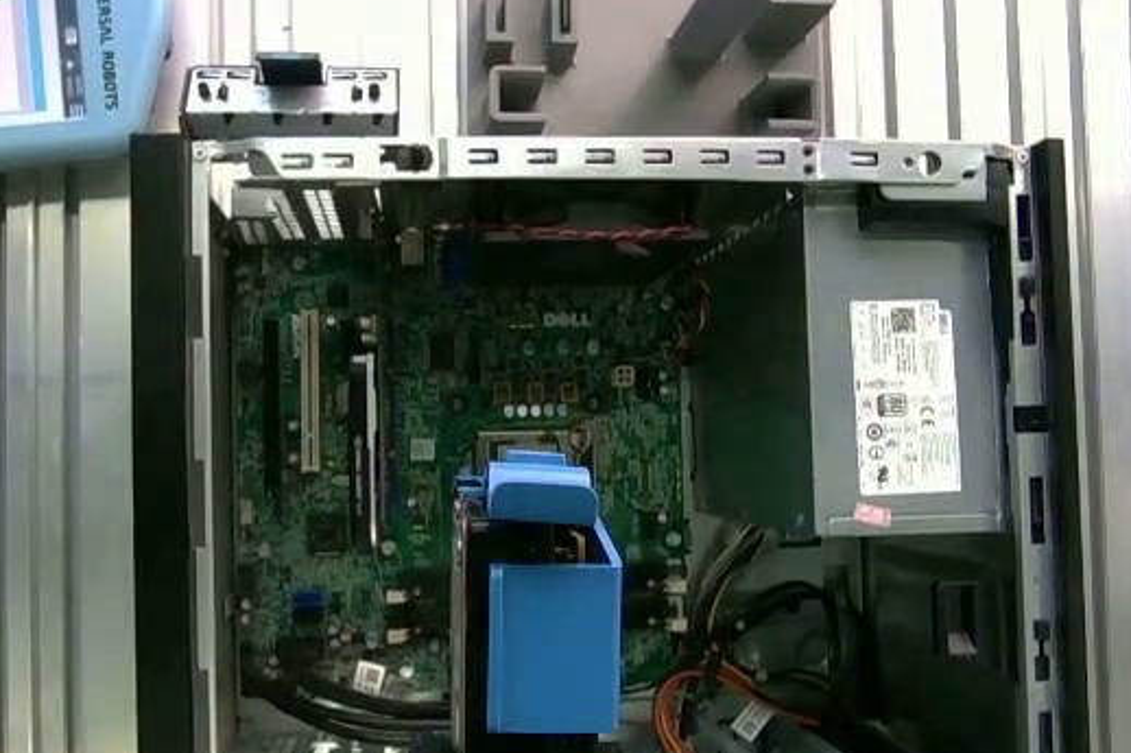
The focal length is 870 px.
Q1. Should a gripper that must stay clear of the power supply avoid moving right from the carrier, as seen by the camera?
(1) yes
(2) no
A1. (1) yes

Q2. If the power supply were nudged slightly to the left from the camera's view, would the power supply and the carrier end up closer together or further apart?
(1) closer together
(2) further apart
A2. (1) closer together

